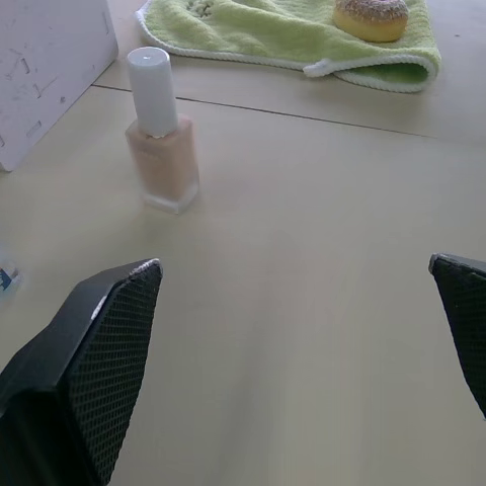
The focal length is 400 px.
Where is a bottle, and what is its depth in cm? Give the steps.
Pixel: (159, 137)
Opposite edges: (148, 48), (169, 210)
Size in pixels = sqrt((169 - 148)^2 + (210 - 48)^2) = 163 px
True size ≈ 10.7 cm
Depth = focal length * true size / size in pixels = 400 * 10.7 / 163 = 26.3 cm
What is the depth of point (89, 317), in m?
0.067
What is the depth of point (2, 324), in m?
0.225
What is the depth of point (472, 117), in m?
0.371
